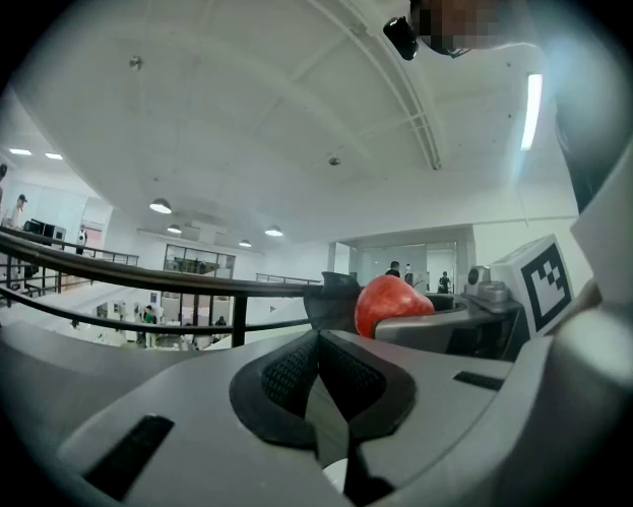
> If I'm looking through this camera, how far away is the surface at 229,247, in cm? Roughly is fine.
549 centimeters
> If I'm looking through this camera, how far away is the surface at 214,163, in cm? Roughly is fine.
288 centimeters
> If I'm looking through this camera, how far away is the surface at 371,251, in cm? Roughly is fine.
480 centimeters
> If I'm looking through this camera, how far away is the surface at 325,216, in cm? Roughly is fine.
413 centimeters
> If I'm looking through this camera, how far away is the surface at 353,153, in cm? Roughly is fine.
277 centimeters
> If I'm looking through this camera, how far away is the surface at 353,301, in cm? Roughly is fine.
104 centimeters
